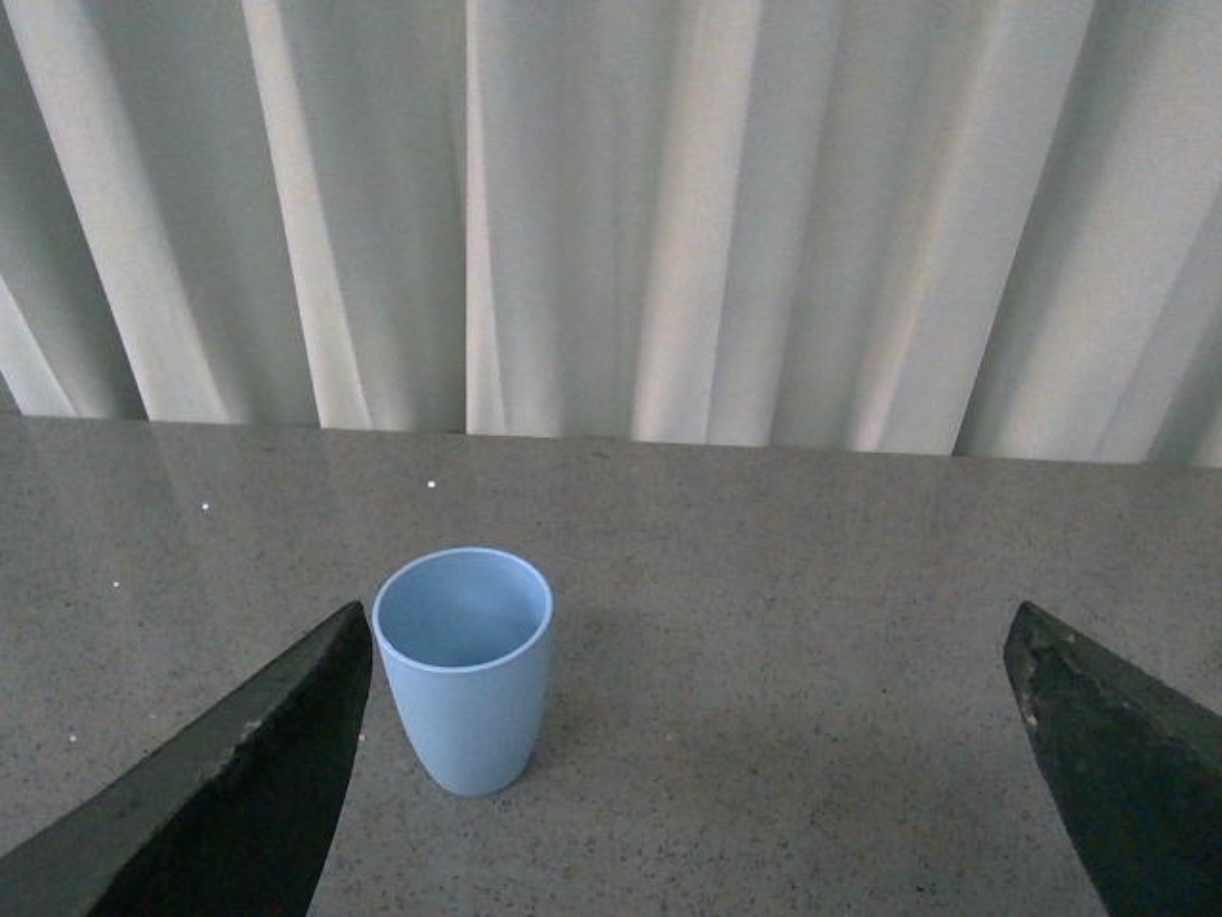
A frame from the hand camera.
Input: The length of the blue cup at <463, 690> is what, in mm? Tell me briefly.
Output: The longest measurement of the blue cup at <463, 690> is around 117 mm.
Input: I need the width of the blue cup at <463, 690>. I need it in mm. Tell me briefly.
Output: The blue cup at <463, 690> is approximately 72 mm in width.
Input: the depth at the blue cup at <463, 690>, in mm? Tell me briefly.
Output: The camera sees the blue cup at <463, 690> at a depth of 314 mm.
